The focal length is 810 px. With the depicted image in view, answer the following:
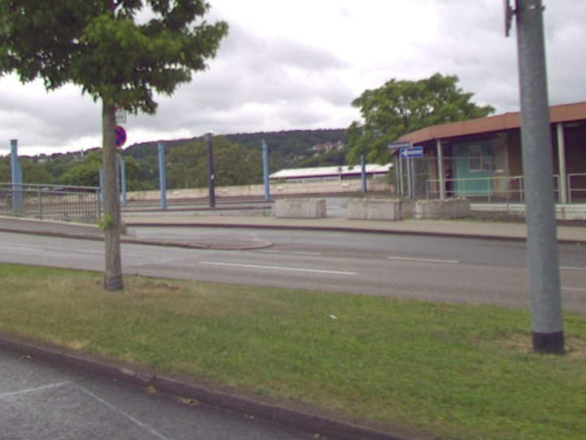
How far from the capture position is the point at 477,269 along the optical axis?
15.1 meters

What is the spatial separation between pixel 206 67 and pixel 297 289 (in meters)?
3.87

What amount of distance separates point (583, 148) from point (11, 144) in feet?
99.2

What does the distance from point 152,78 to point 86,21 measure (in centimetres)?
91

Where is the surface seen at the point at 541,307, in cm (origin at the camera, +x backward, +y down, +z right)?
(-1057, 106, 314)

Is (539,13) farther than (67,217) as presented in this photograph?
No

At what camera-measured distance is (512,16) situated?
20.9ft

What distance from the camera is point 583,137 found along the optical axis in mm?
31733

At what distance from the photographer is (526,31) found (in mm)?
6108

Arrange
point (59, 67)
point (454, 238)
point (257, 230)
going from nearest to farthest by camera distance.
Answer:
point (59, 67) → point (454, 238) → point (257, 230)

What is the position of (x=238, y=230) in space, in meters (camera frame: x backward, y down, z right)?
(-26.60, 0.32, -1.81)

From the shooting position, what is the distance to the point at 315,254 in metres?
17.8

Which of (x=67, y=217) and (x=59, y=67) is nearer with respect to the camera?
(x=59, y=67)

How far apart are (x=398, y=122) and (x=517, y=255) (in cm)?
4166

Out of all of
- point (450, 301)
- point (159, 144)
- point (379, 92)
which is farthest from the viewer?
point (379, 92)

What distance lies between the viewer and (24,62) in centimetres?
880

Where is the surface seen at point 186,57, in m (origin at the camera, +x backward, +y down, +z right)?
(-8.80, -1.76, -1.18)

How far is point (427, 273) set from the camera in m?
14.0

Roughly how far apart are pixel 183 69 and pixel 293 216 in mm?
20054

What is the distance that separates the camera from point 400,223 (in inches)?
1018

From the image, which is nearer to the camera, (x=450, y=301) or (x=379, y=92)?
(x=450, y=301)

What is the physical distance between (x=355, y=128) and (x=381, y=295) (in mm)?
52632

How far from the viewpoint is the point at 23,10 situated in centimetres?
911
